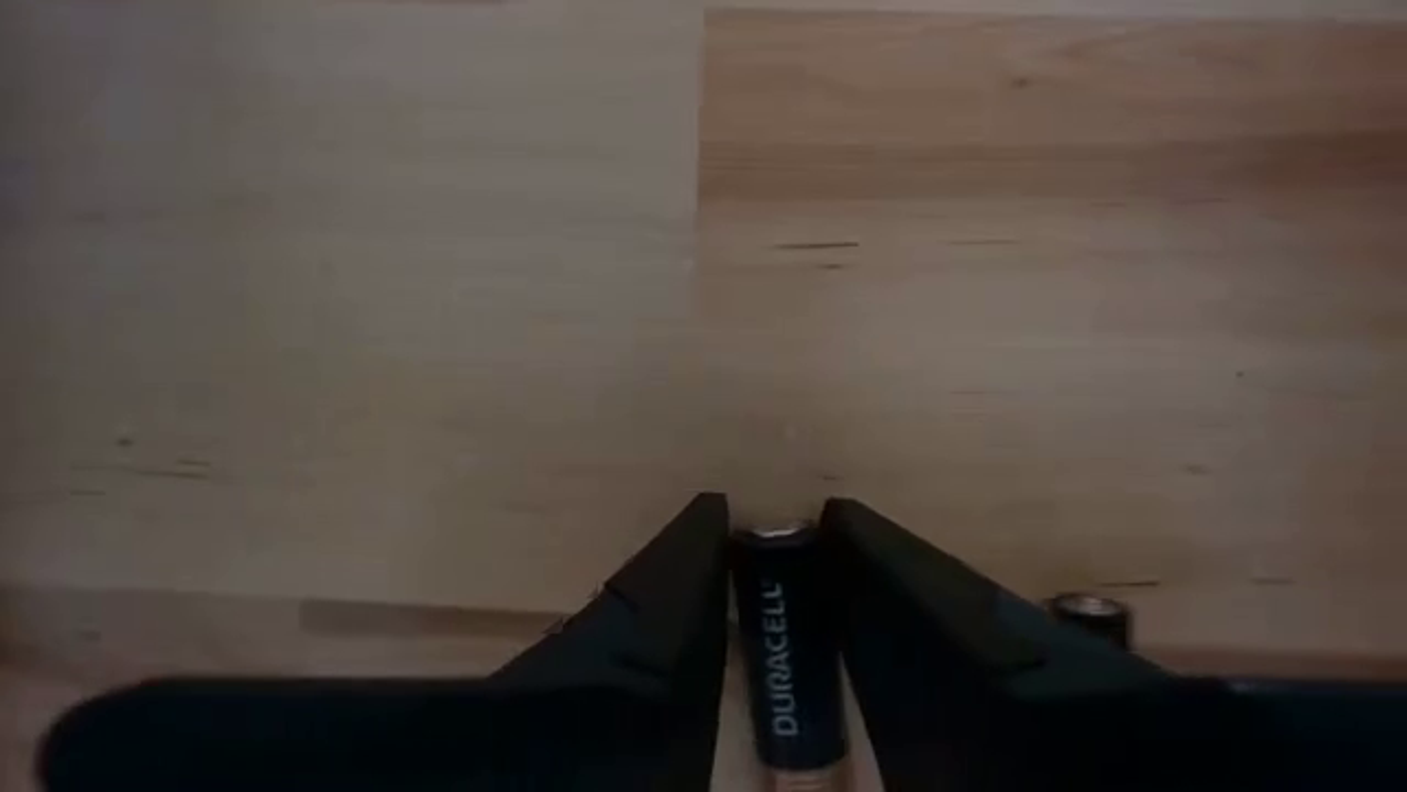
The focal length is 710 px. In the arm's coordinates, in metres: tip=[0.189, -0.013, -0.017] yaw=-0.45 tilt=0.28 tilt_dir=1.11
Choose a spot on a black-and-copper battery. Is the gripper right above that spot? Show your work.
Black-and-copper battery: pixel (774, 647)
Going straight down, the gripper lands at: (774, 526)
Gap right in the image: about -0.001 m
Gap up in the image: about -0.011 m
Image right, in the arm's axes = (cos(yaw), sin(yaw)) = (cos(-0.45), sin(-0.45)) = (0.900, -0.435)
Image up, in the arm's axes = (-sin(yaw), cos(yaw)) = (0.435, 0.900)
Move = gap right * image right + gap up * image up = -0.001 * (0.900, -0.435) + (-0.011) * (0.435, 0.900) = (-0.006, -0.009) m
Goal = tip + move = (0.189, -0.013) + (-0.006, -0.009) = (0.183, -0.022) m
Distance to move = sqrt((-0.006)^2 + (-0.009)^2) = 0.011 m
Lined up (within 0.02 m)? 0.011 < 0.02, so yes
